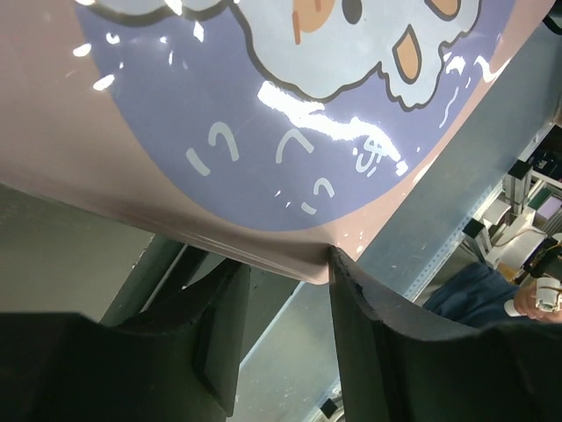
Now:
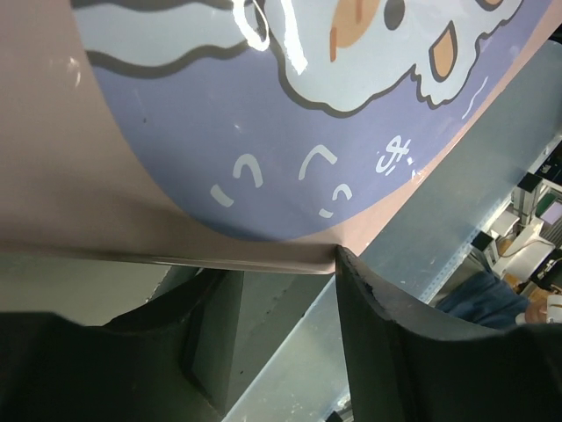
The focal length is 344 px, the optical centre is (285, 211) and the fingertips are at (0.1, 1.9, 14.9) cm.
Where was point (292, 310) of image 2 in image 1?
[281, 287]
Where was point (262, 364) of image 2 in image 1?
[252, 342]
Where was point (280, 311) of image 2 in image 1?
[268, 287]
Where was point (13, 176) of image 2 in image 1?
out of view
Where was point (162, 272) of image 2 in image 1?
[147, 238]
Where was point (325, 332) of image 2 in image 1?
[316, 313]
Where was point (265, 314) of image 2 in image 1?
[253, 289]
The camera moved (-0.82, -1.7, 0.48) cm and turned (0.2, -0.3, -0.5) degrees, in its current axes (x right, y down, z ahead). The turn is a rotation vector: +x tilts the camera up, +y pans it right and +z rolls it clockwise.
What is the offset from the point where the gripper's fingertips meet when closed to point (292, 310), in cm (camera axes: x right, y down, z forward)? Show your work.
Same point in image 1: (281, 287)
Lens distortion: small
With the camera's turn undone = (281, 287) rotated by (-0.2, 0.3, 0.5) degrees = (282, 288)
Parallax in y = 288 - 310 = -22 px
Pixels from centre = 288 - 211 = 77 px
Depth = (focal length × move down - pixels from centre × move ahead) / parallax = (344 × (-1.7) - 77 × 0.48) / (-22) = (-584.8 - 36.96) / (-22) = -621.76 / (-22) = 28.3 cm
Right of the camera = (x - centre x) × depth / focal length = (292 - 285) × 28.3 / 344 = 0.6 cm
Down from the camera = (y - centre y) × depth / focal length = (310 - 211) × 28.3 / 344 = 8.1 cm
From the fingertips = (right, down, depth) - fingertips = (0.6, 8.1, 28.3) - (0.1, 1.9, 14.9) = (0.5, 6.2, 13.4) cm
Between the fingers? no
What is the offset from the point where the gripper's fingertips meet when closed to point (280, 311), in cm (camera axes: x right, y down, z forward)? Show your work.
Same point in image 1: (268, 287)
Lens distortion: small
With the camera's turn undone = (268, 287) rotated by (-0.2, 0.3, 0.5) degrees = (269, 288)
Parallax in y = 288 - 311 = -23 px
Pixels from centre = 288 - 211 = 77 px
Depth = (focal length × move down - pixels from centre × move ahead) / parallax = (344 × (-1.7) - 77 × 0.48) / (-23) = (-584.8 - 36.96) / (-23) = -621.76 / (-23) = 27.0 cm
Right of the camera = (x - centre x) × depth / focal length = (280 - 285) × 27.0 / 344 = -0.4 cm
Down from the camera = (y - centre y) × depth / focal length = (311 - 211) × 27.0 / 344 = 7.8 cm
From the fingertips = (right, down, depth) - fingertips = (-0.4, 7.8, 27.0) - (0.1, 1.9, 14.9) = (-0.5, 5.9, 12.1) cm
Between the fingers? no
